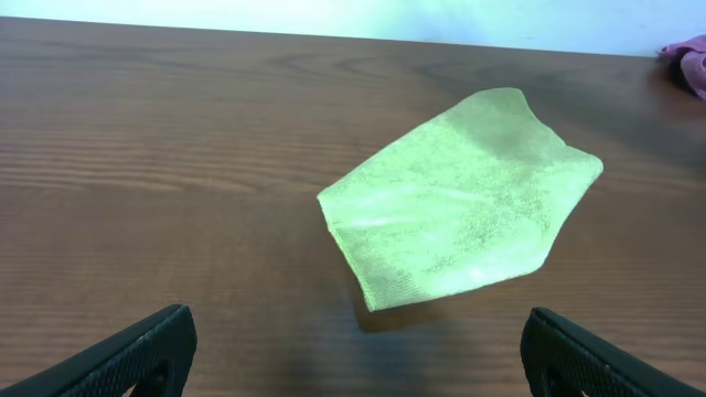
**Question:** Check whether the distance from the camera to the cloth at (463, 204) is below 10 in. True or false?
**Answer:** False

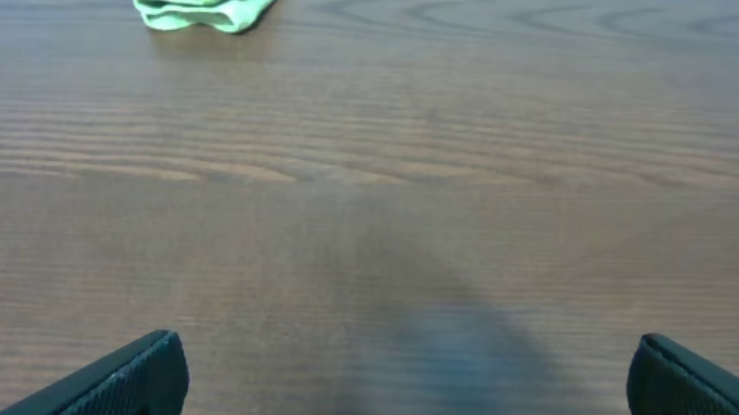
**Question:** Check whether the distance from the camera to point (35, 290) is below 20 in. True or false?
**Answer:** True

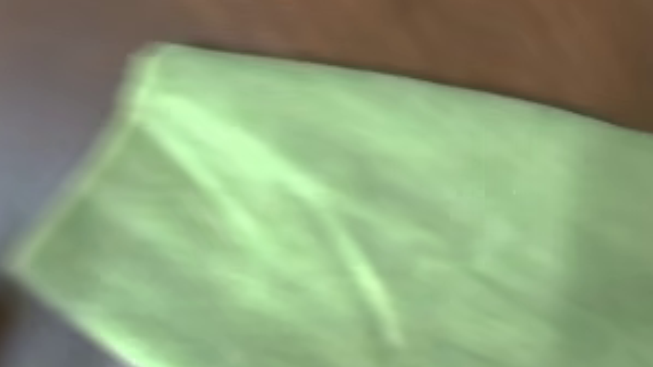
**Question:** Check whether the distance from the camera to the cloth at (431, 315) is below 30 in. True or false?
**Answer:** True

